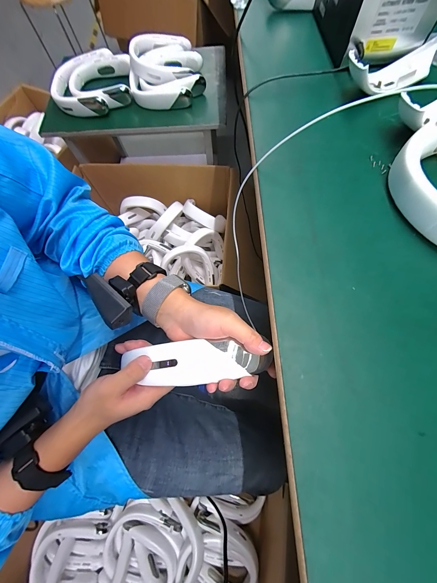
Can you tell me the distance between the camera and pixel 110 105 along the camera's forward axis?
0.78 meters

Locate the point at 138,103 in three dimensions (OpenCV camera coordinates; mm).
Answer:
(-262, -610, 785)

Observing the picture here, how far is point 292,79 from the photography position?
381 mm

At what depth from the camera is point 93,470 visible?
1.163 feet

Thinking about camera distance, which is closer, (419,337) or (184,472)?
(419,337)

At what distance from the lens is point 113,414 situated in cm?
26.1

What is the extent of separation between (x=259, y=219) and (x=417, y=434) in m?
0.28

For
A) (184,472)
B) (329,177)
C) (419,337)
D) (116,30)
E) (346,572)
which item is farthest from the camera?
(116,30)

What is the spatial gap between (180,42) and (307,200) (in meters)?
0.90

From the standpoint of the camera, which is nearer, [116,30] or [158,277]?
[158,277]

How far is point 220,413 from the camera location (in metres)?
0.47

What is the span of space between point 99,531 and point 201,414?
25.35 inches

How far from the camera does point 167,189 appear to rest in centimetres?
94.2

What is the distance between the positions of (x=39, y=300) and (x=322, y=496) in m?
0.35

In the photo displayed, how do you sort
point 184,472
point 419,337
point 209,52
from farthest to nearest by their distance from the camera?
point 209,52, point 184,472, point 419,337

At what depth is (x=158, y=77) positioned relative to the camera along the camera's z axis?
29.58 inches

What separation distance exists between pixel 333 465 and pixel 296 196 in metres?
0.31

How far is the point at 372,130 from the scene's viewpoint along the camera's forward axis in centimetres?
35.7

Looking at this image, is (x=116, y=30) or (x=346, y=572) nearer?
(x=346, y=572)

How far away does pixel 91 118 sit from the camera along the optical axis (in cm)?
77.1

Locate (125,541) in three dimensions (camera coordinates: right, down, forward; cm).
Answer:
(-30.2, 81.2, 78.3)

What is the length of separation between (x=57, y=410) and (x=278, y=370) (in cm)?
30.2

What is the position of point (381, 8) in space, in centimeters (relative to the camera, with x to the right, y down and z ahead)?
(22.4, -38.8, 33.1)
